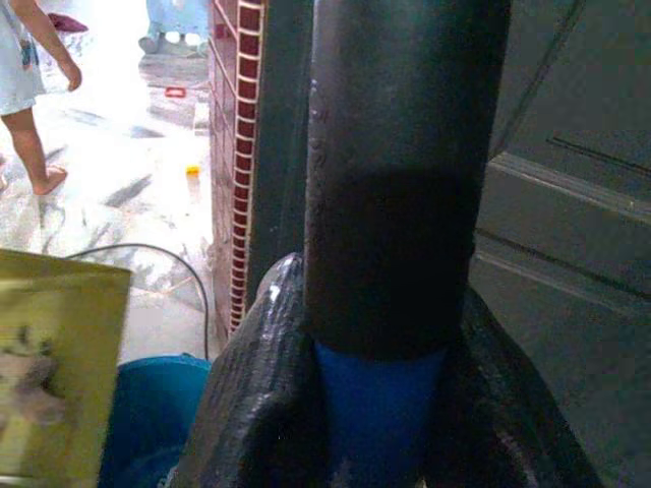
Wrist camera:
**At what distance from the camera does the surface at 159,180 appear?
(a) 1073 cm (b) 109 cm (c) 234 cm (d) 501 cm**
(b)

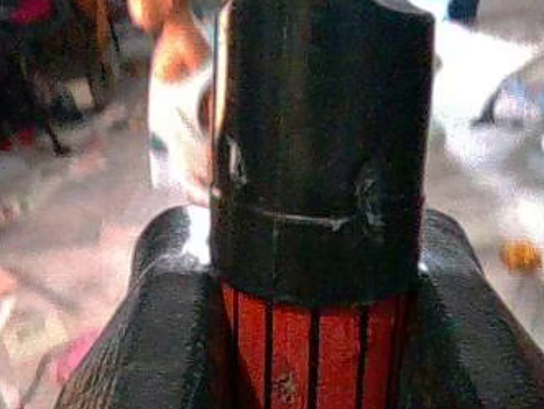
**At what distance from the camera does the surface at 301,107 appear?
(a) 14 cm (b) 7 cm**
(b)

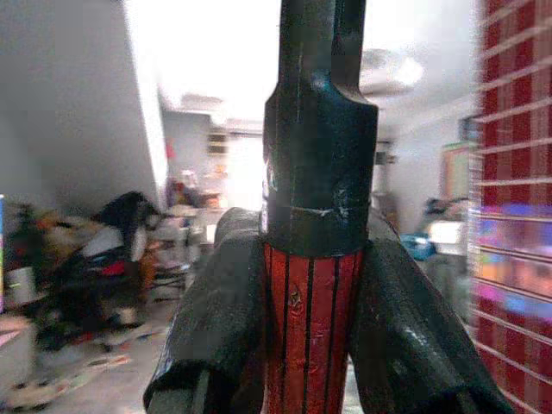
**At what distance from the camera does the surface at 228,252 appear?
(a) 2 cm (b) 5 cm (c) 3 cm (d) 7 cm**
(d)

